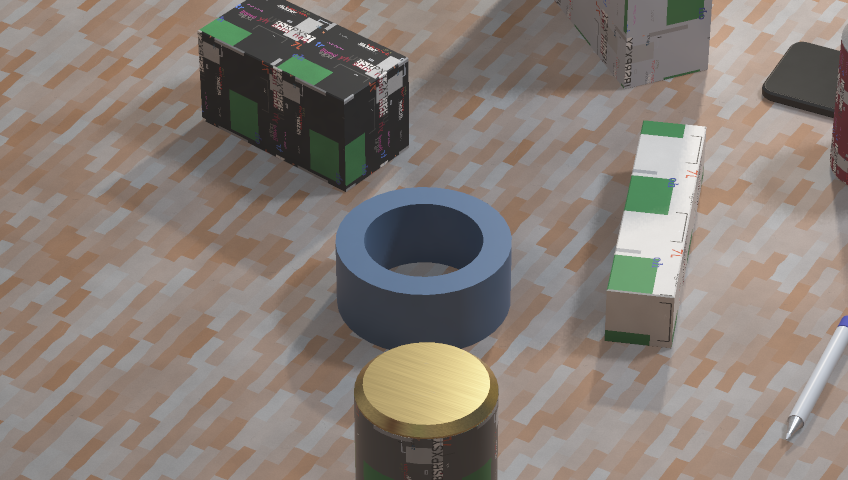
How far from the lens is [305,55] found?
82.91 inches

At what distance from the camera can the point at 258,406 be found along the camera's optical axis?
1.936m

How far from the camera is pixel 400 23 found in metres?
2.273

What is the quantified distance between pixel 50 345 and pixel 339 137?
247 millimetres

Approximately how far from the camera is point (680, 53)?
2.206m

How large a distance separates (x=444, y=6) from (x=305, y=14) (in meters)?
0.175

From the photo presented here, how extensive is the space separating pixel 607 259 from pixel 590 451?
0.190 meters

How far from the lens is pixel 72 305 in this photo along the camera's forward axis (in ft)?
6.612

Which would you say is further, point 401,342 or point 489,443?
point 401,342

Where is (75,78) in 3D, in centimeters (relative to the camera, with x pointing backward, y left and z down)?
(-221.8, 24.7, -11.4)

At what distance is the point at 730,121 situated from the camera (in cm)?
217.5

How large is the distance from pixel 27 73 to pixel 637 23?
0.433 meters

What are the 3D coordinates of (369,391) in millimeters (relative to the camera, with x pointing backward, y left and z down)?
(-1421, 25, 69)

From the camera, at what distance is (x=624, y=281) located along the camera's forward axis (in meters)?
1.966

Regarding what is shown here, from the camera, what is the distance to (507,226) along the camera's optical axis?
2.002 metres

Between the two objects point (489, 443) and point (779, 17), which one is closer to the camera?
point (489, 443)

